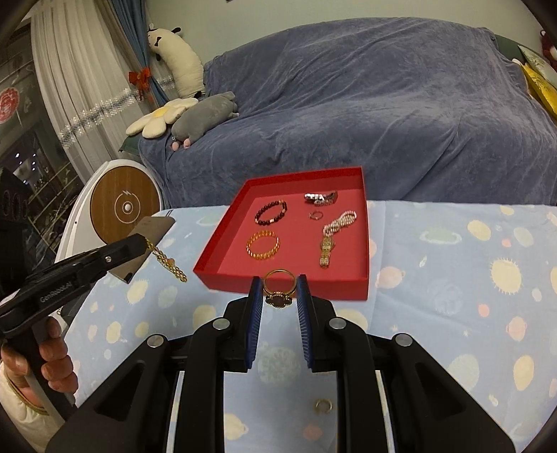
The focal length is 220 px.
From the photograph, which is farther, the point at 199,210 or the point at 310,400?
the point at 199,210

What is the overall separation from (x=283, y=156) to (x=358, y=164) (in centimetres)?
28.7

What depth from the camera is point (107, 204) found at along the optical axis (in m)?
0.854

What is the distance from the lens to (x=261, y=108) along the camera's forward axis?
3.694 ft

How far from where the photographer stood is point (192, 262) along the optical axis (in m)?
0.393

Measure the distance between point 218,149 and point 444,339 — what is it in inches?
39.78

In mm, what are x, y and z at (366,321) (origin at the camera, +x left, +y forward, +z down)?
(-102, 225, 111)

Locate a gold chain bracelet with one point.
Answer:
(167, 262)

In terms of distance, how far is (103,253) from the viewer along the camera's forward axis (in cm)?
12.2

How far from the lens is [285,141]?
0.797 meters

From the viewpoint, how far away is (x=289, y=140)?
79.0cm

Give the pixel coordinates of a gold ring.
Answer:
(278, 287)

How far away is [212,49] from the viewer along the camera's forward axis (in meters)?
1.255

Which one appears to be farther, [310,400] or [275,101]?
[275,101]

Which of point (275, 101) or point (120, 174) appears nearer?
point (120, 174)

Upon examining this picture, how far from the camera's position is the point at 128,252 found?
0.474ft

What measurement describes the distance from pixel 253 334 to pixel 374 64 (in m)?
1.199

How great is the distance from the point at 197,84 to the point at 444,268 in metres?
1.863

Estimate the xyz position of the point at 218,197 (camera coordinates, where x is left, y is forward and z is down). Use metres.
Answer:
(0.298, 1.053, -0.144)
